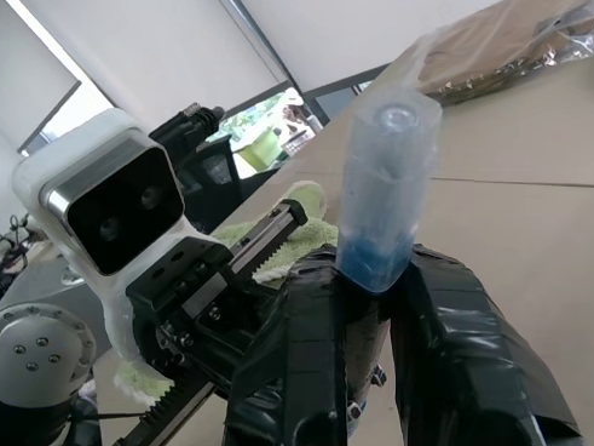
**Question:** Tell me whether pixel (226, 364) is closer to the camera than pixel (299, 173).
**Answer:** yes

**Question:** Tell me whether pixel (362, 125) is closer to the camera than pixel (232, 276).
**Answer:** yes

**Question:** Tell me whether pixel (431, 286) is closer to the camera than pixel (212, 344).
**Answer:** yes

